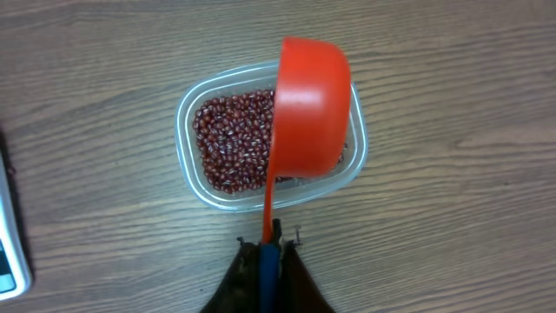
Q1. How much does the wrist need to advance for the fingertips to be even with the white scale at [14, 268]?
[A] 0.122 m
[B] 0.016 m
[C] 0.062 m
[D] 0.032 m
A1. A

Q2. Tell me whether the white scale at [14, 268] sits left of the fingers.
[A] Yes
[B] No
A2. A

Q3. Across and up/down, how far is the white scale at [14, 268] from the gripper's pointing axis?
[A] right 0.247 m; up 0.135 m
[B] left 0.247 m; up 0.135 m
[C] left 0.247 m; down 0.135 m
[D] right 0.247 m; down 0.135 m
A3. C

